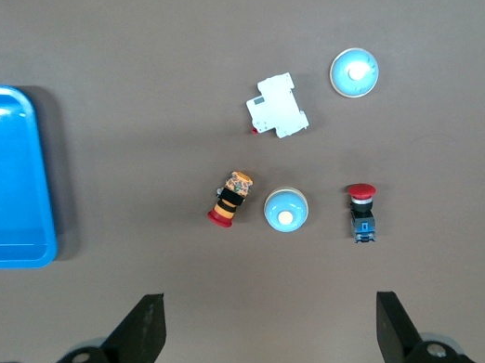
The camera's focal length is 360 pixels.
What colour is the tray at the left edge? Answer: Bright blue
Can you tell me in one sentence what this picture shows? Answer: A plain grey surface seen from above holds two round blue domed objects, a white blocky object, two small figure-like objects and part of a blue tray, with dark gripper fingers at the bottom edge.
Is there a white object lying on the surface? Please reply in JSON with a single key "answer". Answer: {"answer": "yes"}
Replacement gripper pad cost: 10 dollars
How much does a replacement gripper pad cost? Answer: A replacement gripper pad costs 10 dollars.
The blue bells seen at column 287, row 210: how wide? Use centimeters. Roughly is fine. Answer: 6cm.
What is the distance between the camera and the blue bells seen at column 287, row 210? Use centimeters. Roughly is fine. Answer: 50cm.
